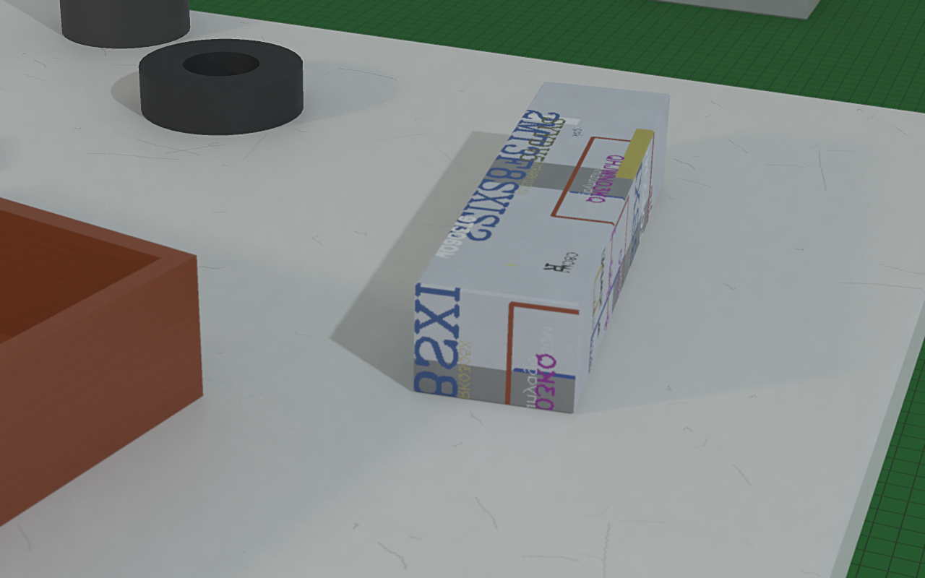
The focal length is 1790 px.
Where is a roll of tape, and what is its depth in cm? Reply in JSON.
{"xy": [221, 87], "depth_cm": 72.0}
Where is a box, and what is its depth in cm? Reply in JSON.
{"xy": [542, 251], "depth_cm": 54.1}
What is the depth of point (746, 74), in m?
3.13
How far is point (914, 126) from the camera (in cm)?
75.2
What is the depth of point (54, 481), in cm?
47.9
